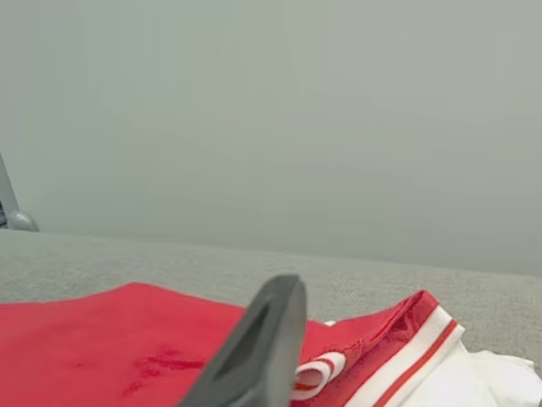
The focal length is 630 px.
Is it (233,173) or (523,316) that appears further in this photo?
(233,173)

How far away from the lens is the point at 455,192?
0.621 m

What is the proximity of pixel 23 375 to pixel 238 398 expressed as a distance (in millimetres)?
248

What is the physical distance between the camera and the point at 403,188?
2.114ft

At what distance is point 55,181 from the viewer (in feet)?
2.817

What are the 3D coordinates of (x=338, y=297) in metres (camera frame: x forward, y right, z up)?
(0.401, 0.043, -0.061)

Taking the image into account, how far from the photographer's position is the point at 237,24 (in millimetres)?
653

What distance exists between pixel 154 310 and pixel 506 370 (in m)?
0.165

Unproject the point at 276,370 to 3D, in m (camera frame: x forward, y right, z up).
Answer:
(0.090, 0.001, -0.024)

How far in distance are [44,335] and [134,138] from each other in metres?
0.481

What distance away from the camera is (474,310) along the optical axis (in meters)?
0.370

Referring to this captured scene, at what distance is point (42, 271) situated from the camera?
1.565 ft

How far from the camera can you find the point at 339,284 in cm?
42.0

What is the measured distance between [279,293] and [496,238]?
56.8cm

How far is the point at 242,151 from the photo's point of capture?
714 millimetres

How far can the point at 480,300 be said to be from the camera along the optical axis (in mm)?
383

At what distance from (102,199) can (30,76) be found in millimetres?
161

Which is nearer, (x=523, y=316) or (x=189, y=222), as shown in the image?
(x=523, y=316)

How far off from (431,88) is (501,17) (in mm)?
93

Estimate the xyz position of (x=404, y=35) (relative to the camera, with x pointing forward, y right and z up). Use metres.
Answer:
(0.580, 0.125, 0.157)
